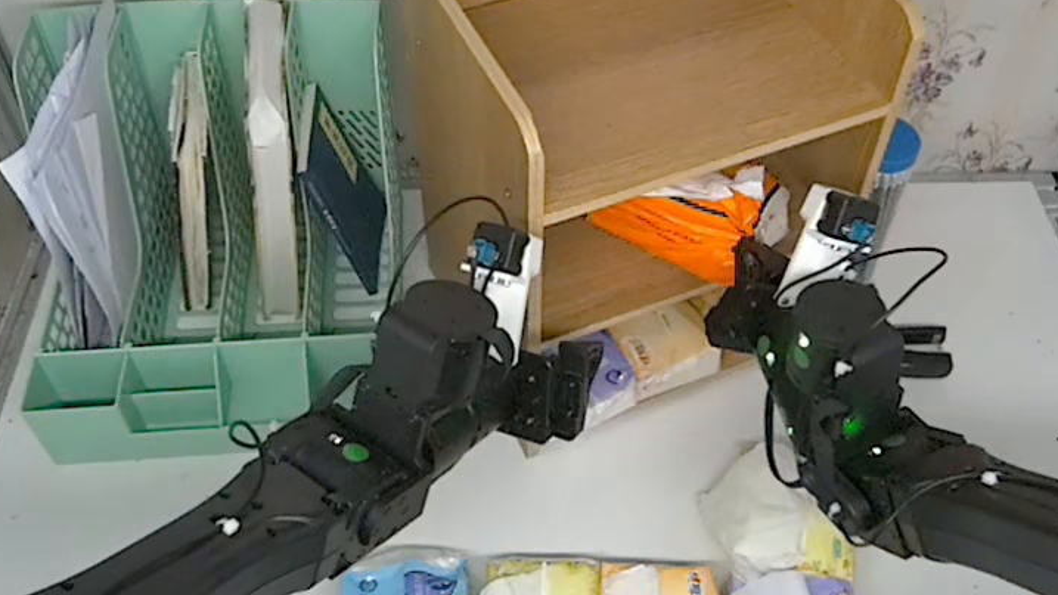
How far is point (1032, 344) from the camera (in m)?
1.087
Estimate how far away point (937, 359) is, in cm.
107.1
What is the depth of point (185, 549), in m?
0.520
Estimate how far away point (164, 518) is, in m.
0.535
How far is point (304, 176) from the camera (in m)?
0.994
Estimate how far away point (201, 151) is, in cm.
96.0
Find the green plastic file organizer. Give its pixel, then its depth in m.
(191, 176), 0.972 m
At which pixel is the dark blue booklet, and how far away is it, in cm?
(343, 203), 104.1 cm
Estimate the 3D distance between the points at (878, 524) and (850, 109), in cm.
33.1
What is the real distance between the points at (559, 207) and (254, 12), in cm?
41.1
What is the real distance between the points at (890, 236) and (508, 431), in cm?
52.3
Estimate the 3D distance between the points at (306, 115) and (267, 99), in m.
0.126
